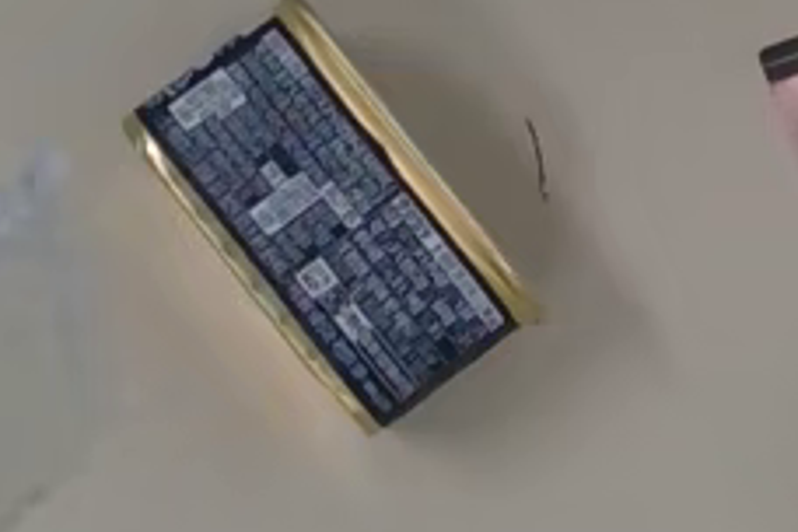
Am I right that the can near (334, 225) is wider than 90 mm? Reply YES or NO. NO
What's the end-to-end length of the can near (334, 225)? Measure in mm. ~94 mm
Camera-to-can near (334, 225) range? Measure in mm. ~316 mm
